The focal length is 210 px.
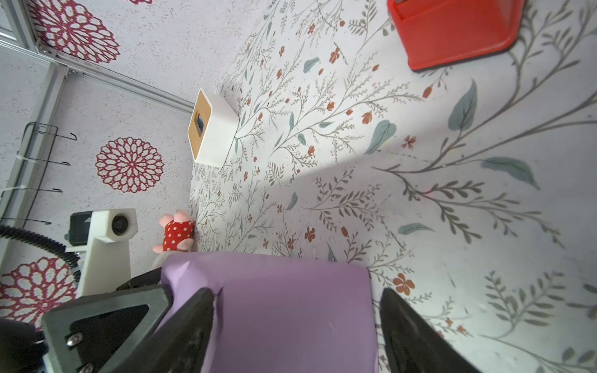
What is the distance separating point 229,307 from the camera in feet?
0.337

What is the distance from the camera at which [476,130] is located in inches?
5.43

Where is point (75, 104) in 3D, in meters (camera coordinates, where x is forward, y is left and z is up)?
(0.602, 0.639, 0.209)

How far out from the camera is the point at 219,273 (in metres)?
0.120

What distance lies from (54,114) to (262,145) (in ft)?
2.084

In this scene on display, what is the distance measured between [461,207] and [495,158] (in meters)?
0.033

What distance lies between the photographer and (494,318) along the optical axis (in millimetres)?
118

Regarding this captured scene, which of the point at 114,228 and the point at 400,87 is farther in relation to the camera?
the point at 114,228

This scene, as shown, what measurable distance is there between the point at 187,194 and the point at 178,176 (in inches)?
2.78

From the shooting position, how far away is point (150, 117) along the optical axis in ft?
2.379

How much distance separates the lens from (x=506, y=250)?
119 millimetres

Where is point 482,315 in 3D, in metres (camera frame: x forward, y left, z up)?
(0.122, -0.109, -0.073)

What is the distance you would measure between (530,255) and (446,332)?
0.211ft

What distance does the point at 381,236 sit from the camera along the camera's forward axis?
17.6 cm

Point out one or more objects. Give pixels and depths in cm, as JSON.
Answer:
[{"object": "paper", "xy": [283, 306], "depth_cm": 12.1}]

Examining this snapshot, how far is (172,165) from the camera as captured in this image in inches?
29.30

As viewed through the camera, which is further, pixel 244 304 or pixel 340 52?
pixel 340 52

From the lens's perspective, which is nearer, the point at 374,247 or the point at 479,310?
the point at 479,310
